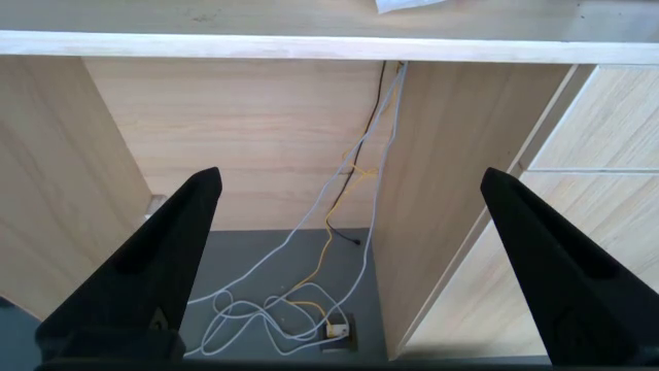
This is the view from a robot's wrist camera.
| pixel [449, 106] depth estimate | 62 centimetres |
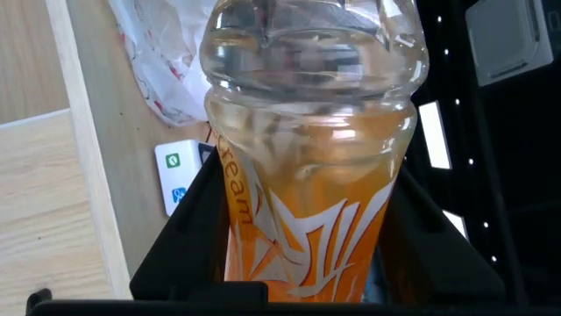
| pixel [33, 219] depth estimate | 25 centimetres |
